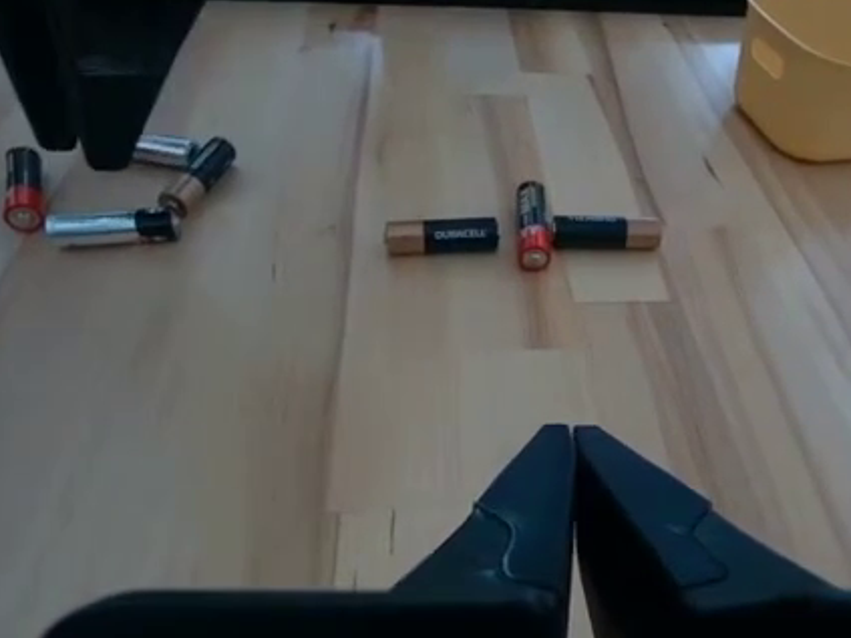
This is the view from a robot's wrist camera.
<question>Figure out the distance from the fingertips to the silver battery at (167, 151). A rough figure will do.</question>
<answer>The silver battery at (167, 151) is 29 centimetres away.</answer>
<question>Is the copper-tipped battery at (182, 196) left or right of the robot hand?</question>
<answer>Left for the copper-tipped battery at (182, 196).</answer>
<question>So how far away from us is the copper-tipped battery at (182, 196) in this picture? A rough figure will do.</question>
<answer>About 29 centimetres.</answer>
